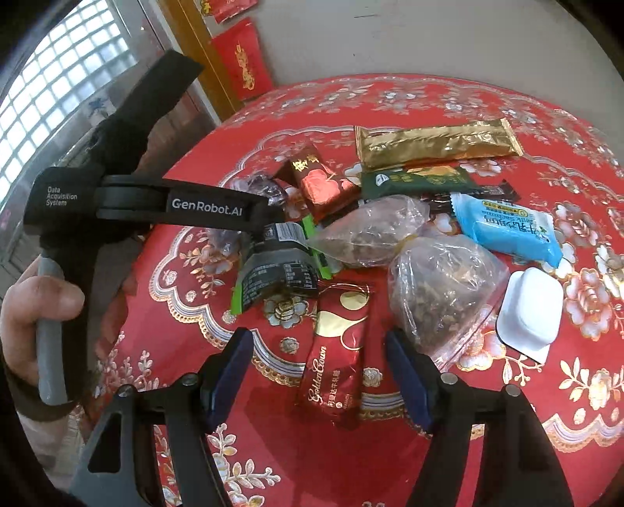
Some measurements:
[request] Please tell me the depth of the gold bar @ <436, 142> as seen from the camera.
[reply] Approx. 172mm.
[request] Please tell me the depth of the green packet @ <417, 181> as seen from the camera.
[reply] Approx. 154mm.
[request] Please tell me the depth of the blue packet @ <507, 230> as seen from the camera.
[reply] Approx. 110mm.
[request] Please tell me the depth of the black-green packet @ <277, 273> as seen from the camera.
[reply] Approx. 133mm.
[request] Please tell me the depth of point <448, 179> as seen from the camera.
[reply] Approx. 149mm.
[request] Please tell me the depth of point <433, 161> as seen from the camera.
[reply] Approx. 186mm.
